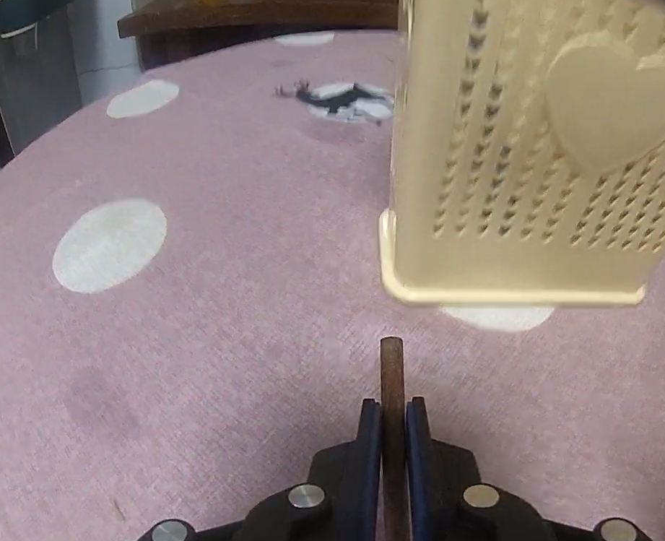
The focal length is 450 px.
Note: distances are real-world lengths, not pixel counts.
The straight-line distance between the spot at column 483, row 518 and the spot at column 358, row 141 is 24.4 cm.
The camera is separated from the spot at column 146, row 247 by 21.0 cm.
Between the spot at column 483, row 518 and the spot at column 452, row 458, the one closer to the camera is the spot at column 483, row 518.
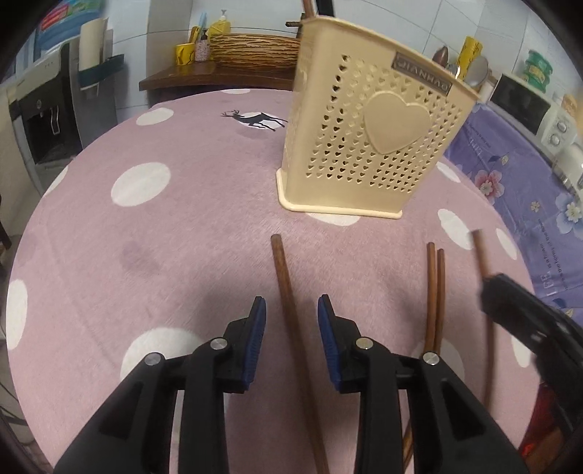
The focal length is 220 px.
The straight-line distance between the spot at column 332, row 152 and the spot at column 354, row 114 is 3.5 cm.
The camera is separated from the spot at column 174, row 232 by 15.7 cm.
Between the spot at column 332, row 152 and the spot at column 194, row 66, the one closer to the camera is the spot at column 332, row 152.
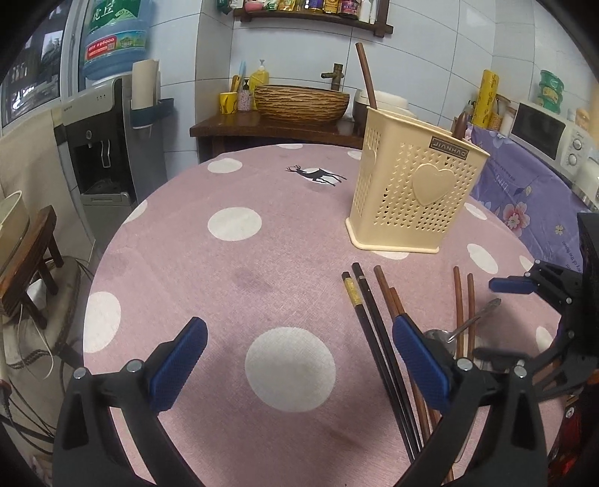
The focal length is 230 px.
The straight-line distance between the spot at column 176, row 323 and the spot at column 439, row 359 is 18.9 cm.
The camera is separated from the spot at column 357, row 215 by 26.3 cm.
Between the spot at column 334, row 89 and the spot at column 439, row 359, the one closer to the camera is the spot at column 439, row 359.
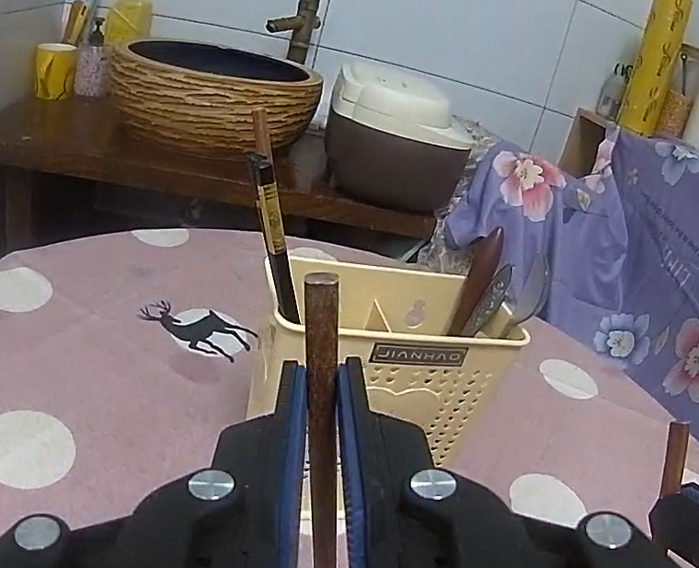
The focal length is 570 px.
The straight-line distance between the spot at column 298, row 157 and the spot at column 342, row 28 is 38.2 cm.
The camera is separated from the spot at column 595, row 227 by 97.3 cm.
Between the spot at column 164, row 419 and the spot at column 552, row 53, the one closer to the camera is the spot at column 164, row 419.
